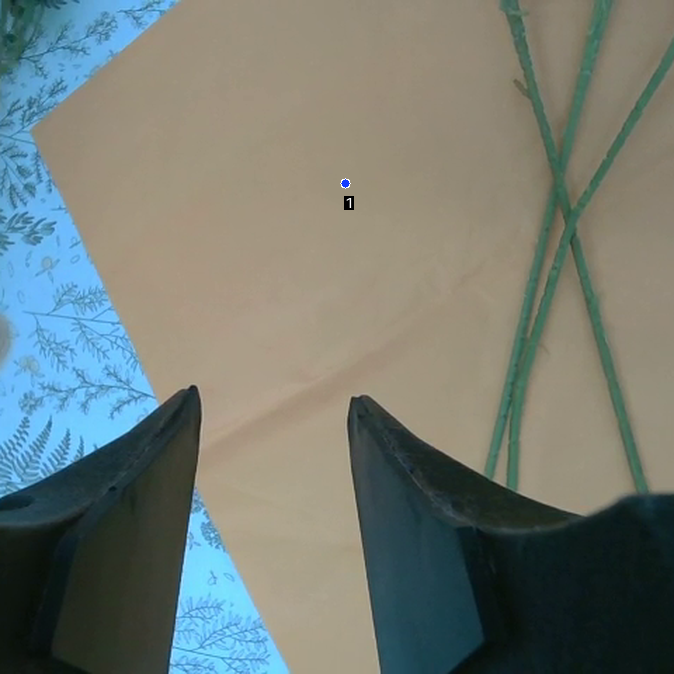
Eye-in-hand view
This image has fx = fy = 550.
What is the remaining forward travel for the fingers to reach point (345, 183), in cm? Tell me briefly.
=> 21.0 centimetres ahead.
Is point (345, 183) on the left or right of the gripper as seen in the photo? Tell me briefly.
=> Right, no doubt.
